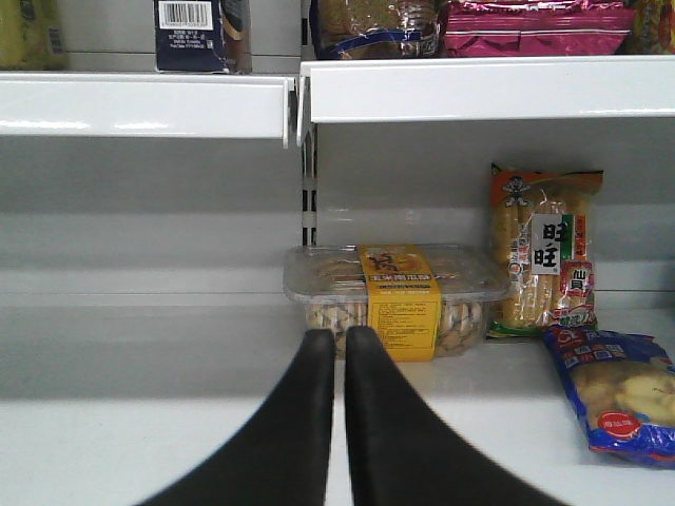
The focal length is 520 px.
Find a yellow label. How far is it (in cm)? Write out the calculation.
Position in the image: (399, 302)
Edge pixels: (368, 306), (440, 296)
Size in pixels = √((440 − 368)² + (306 − 296)²) = 73 px
Physical size ≈ 7.2 cm
Distance from the camera = focal length × physical size / size in pixels = 520 × 7.2 / 73 = 51.3 cm
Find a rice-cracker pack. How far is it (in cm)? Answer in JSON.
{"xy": [542, 253], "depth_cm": 60.2}
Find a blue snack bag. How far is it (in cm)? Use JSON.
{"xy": [616, 390], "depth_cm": 45.6}
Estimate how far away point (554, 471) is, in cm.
41.3
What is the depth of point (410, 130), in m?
0.626
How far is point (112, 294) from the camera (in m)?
0.686
